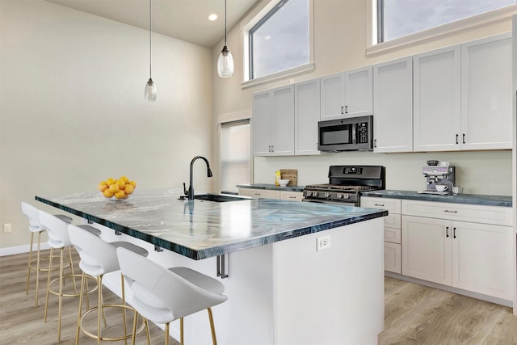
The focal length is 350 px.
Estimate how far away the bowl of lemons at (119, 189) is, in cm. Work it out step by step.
Endpoints: (98, 189), (136, 184)
True size ≈ 31.3 cm
Apparent size = √((136 - 98)² + (189 - 184)²) = 38 px
Depth = focal length · true size / apparent size = 350 · 31.3 / 38 = 288.3 cm
